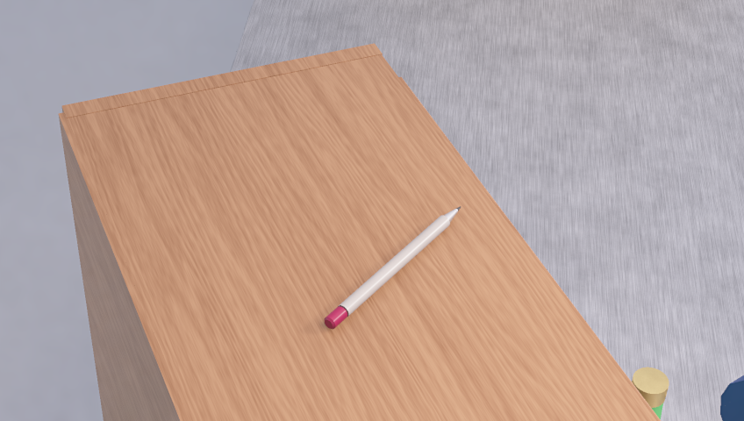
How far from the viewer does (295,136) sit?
76.8cm

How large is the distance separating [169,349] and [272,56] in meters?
1.255

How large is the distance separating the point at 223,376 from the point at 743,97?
1.352 metres

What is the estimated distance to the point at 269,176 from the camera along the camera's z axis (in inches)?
29.06

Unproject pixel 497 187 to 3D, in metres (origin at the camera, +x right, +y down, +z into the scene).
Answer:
(0.158, -0.029, 1.647)

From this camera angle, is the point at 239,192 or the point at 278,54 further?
the point at 278,54

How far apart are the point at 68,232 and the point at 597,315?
1609 millimetres

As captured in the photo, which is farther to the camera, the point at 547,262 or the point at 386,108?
the point at 547,262

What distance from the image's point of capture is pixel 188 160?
0.747 meters

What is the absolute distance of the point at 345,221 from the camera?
27.99 inches

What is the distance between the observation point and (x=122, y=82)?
324.3 centimetres

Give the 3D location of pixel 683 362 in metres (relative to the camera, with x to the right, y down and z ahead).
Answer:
(0.339, 0.166, 1.425)

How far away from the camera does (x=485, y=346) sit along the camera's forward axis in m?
0.642

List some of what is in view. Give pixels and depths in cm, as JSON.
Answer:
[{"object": "pen", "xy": [389, 270], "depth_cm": 67.2}]

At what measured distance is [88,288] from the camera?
84.5 centimetres

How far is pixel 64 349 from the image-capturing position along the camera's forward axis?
254.4cm

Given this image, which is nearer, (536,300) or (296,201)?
(536,300)

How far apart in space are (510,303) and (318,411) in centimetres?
12.2
